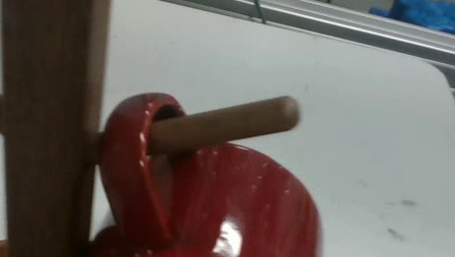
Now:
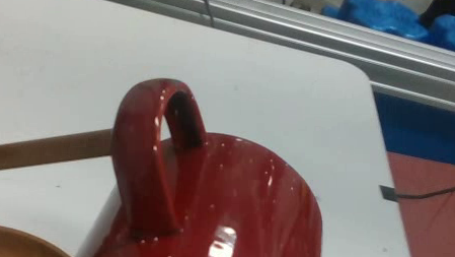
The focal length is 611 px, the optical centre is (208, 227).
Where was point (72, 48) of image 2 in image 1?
[129, 48]
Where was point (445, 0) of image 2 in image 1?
out of view
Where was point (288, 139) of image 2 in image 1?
[369, 140]
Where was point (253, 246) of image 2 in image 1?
moved
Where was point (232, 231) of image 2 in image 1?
moved
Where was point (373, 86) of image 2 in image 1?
hidden
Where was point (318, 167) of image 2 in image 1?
[407, 169]
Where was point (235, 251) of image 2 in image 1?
moved
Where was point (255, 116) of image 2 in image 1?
[330, 116]
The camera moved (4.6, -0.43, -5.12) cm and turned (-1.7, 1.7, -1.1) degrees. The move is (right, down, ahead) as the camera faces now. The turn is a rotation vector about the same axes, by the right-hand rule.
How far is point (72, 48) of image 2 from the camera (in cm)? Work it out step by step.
Same point in image 1: (129, 48)
Lens distortion: small
Corrected for the turn = (129, 48) rotated by (1.7, -1.7, 1.1) degrees = (113, 26)
Shift in x = 113 − 72 = 41 px
Pixels from centre = 113 − 208 = -95 px
Depth = (focal length × move right − pixels from centre × move ahead) / shift = (611 × 4.6 − (-95) × (-5.12)) / 41 = (2810.6 − 486.4) / 41 = 2324.2 / 41 = 56.7 cm
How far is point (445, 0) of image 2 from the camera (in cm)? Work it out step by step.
Same point in image 1: out of view, so can't triangulate
Depth ≈ 107.4 cm
